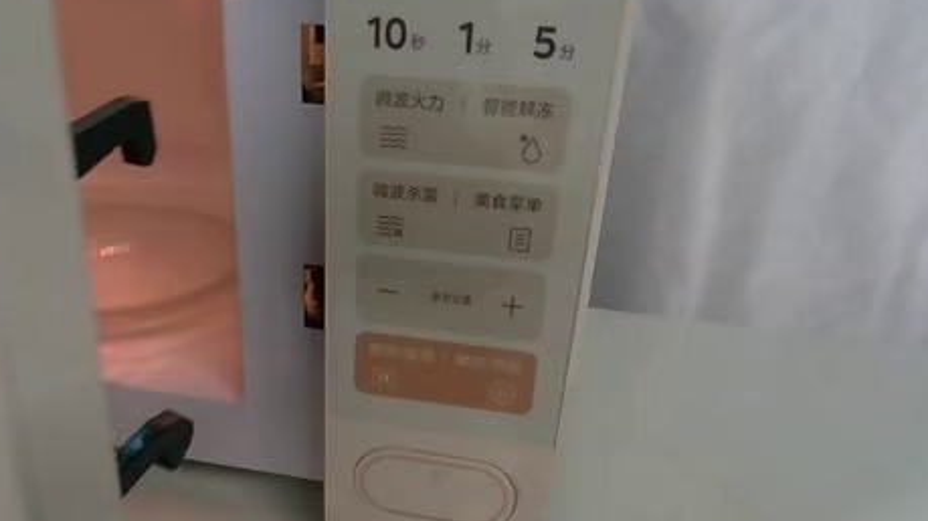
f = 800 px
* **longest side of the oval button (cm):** 5.7
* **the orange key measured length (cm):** 5.8
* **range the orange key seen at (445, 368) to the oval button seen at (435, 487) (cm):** 4.8
